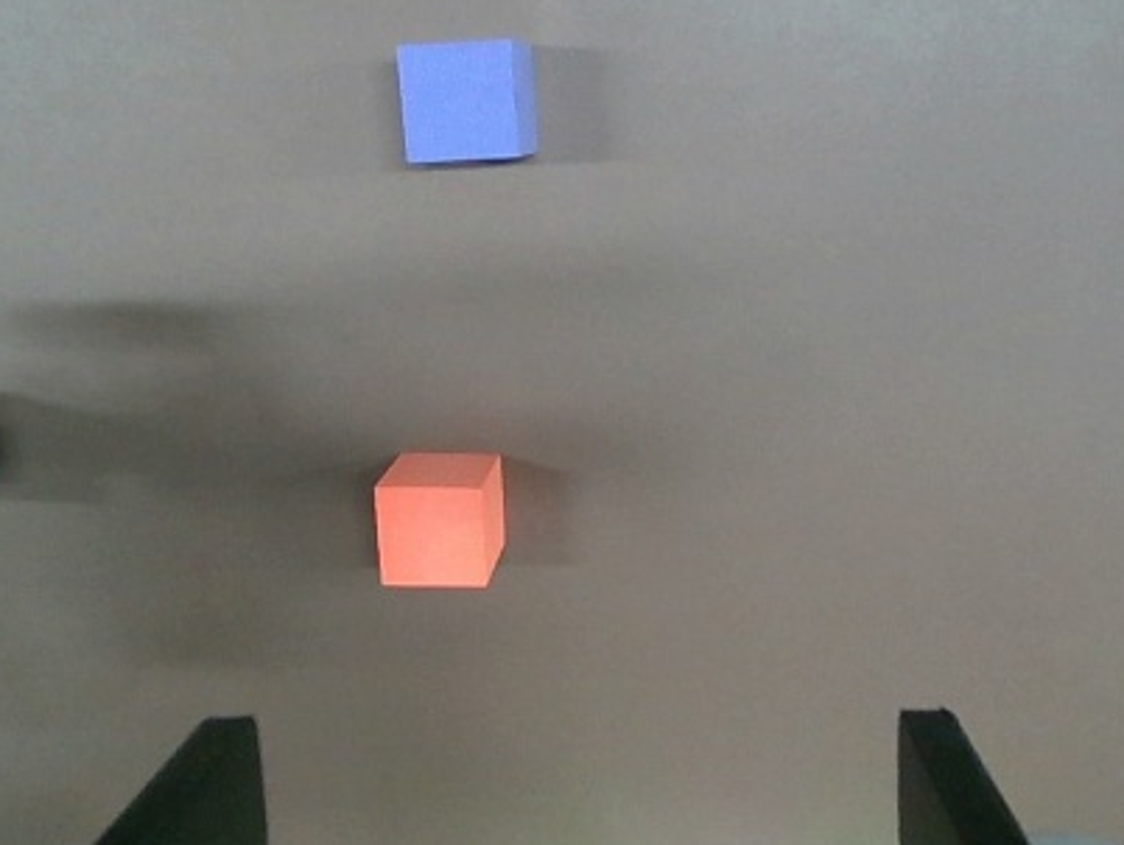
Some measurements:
Please work out how wide the blue block at (468, 93) is.
About 2.6 inches.
Set the gripper width for the orange block at (437, 502): how wide is it?
About 2.8 inches.
Tell me how far it is between the blue block at (468, 93) and the orange block at (437, 502).
About 9.0 inches.
The orange block at (437, 502) is how far from the camera?
About 24.2 inches.
distance camera the blue block at (468, 93)
About 22.0 inches.
